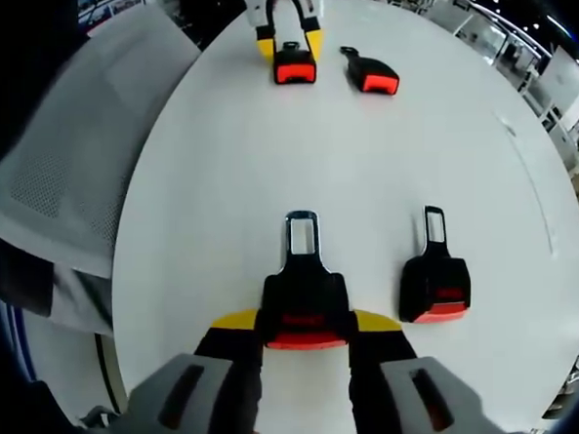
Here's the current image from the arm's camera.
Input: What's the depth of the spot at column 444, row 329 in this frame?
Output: 4.3 inches.
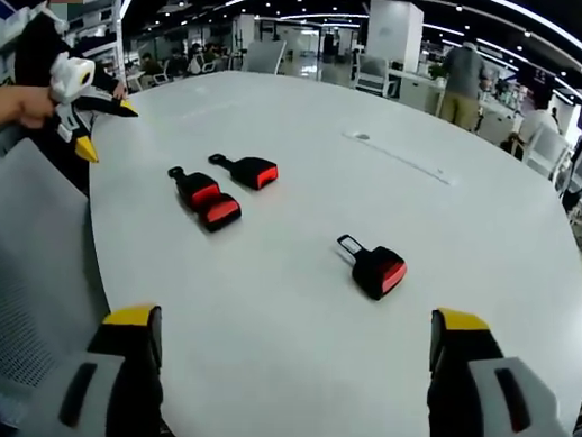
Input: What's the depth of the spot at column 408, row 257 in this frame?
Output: 11.0 inches.
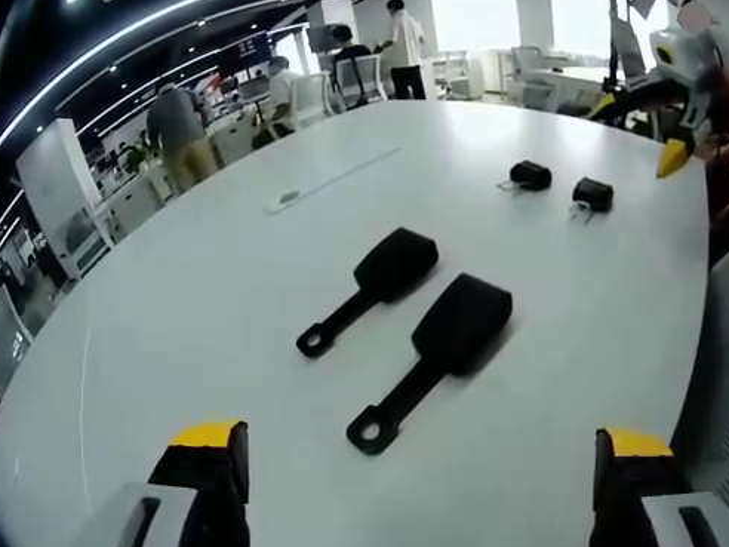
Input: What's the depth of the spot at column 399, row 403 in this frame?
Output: 8.1 inches.
